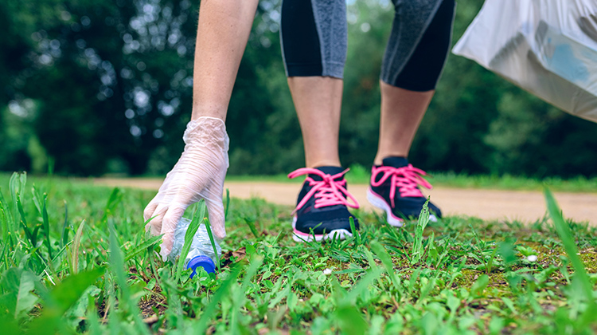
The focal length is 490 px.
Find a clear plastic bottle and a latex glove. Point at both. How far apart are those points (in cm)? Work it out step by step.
Clear plastic bottle: pixel (197, 248), depth ≈ 59.9 cm
Latex glove: pixel (193, 182), depth ≈ 60.9 cm
Gap in the image plane ≈ 8.1 cm
Depth gap = 60.9 − 59.9 = 1.0 cm
Straight-line distance = √(gap in the image plane² + depth gap²) = √(8.1² + 1.0²) = 8.2 cm
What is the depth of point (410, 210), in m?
0.870
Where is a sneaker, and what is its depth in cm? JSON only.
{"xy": [399, 191], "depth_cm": 90.0}
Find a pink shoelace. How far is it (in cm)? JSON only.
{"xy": [325, 189], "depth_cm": 77.3}
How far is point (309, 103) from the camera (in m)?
0.815
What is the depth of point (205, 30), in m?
0.661
